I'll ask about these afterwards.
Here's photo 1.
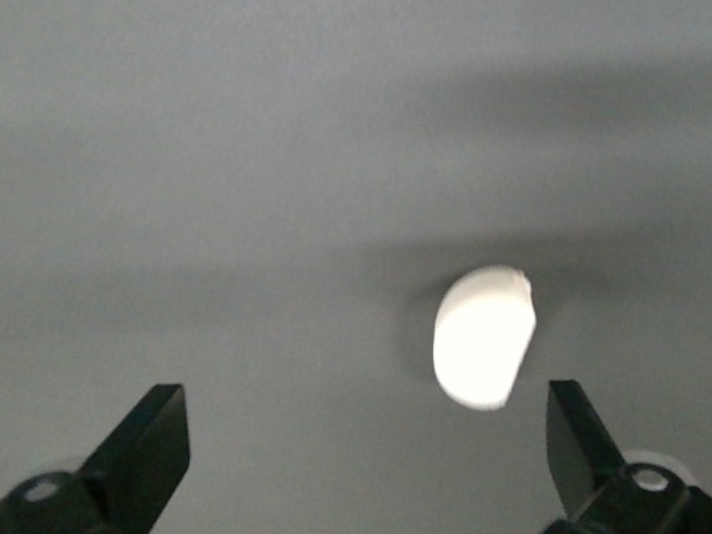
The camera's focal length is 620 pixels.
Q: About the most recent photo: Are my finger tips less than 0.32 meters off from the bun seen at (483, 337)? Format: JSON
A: {"result": true}
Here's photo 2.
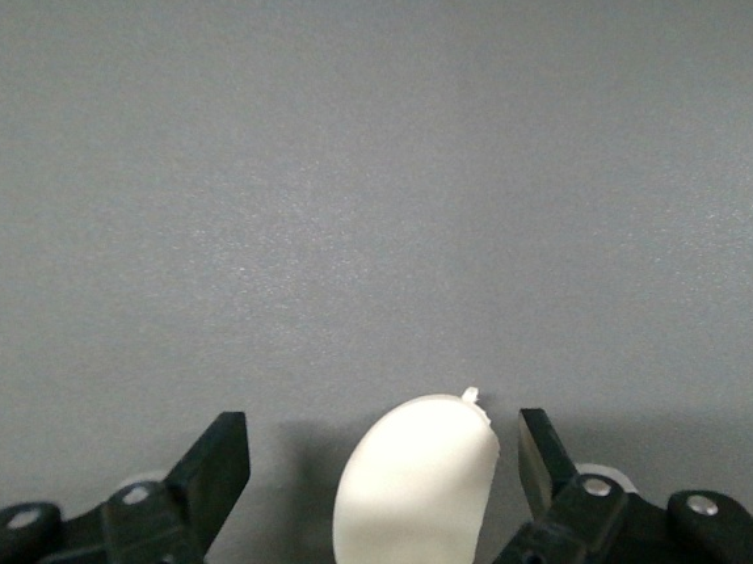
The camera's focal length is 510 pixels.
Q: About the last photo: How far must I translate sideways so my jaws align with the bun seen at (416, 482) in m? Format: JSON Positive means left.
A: {"left_m": -0.010}
